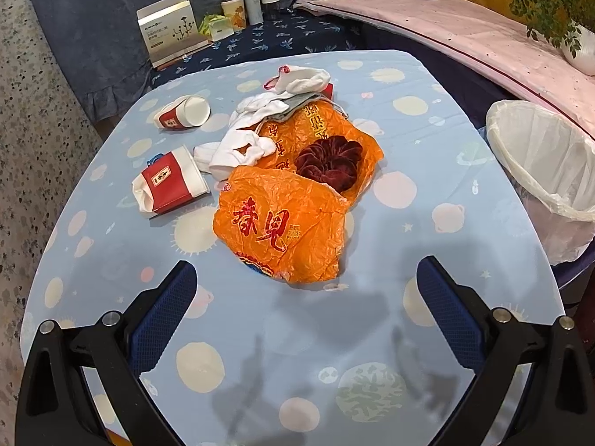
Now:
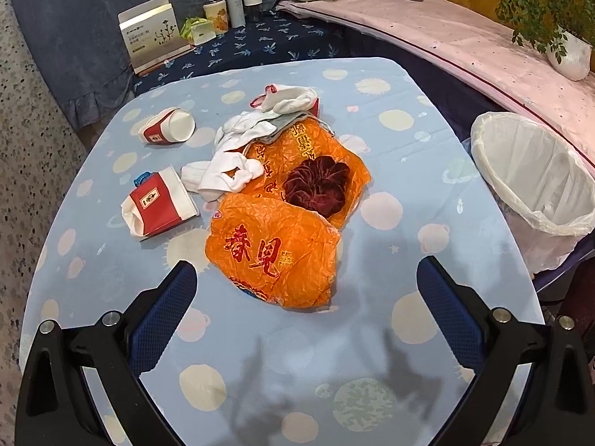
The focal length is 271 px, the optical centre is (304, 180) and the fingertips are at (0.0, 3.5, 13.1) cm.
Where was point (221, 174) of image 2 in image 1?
[232, 151]
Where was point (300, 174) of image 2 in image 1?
[312, 150]
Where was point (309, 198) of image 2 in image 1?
[320, 173]
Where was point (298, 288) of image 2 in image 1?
[304, 261]
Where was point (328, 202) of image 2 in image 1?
[339, 177]
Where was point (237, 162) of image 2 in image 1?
[249, 139]
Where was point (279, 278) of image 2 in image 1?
[286, 252]
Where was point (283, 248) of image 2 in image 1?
[291, 221]
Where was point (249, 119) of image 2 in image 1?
[262, 99]
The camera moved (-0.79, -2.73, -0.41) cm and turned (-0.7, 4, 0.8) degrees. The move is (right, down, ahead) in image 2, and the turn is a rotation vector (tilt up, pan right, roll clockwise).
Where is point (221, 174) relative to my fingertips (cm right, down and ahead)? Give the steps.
In image 1: (232, 151)
Lens distortion: small
With the camera's turn undone = (232, 151) rotated by (0.7, -4, -0.8) degrees = (211, 148)
Disparity in y = 148 − 174 = -26 px
Pixels from centre = 148 − 180 = -32 px
Depth = (focal length × move down − pixels from centre × move ahead) ÷ disparity = (271 × (-2.73) − (-32) × (-0.41)) ÷ (-26) = (-739.83 − 13.12) ÷ (-26) = -752.95 ÷ (-26) = 29.0 cm
Right of the camera ≈ -9.2 cm
Down from the camera ≈ -0.7 cm
From the fingertips = (right, down, depth) − fingertips = (-9.2, -0.7, 29.0) − (0.0, 3.5, 13.1) = (-9.2, -4.2, 15.9) cm
Is that point where the fingertips would close? no
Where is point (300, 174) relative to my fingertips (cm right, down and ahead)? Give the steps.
In image 1: (312, 150)
Lens distortion: small
With the camera's turn undone = (312, 150) rotated by (0.7, -4, -0.8) degrees = (293, 147)
Disparity in y = 147 − 174 = -27 px
Pixels from centre = 147 − 180 = -33 px
Depth = (focal length × move down − pixels from centre × move ahead) ÷ disparity = (271 × (-2.73) − (-33) × (-0.41)) ÷ (-27) = (-739.83 − 13.53) ÷ (-27) = -753.36 ÷ (-27) = 27.9 cm
Right of the camera = (x − centre x) × depth ÷ focal length = (300 − 304) × 27.9 ÷ 271 = -0.4 cm
Down from the camera = (y − centre y) × depth ÷ focal length = (174 − 180) × 27.9 ÷ 271 = -0.6 cm
From the fingertips = (right, down, depth) − fingertips = (-0.4, -0.6, 27.9) − (0.0, 3.5, 13.1) = (-0.4, -4.1, 14.8) cm
Is that point where the fingertips would close? no
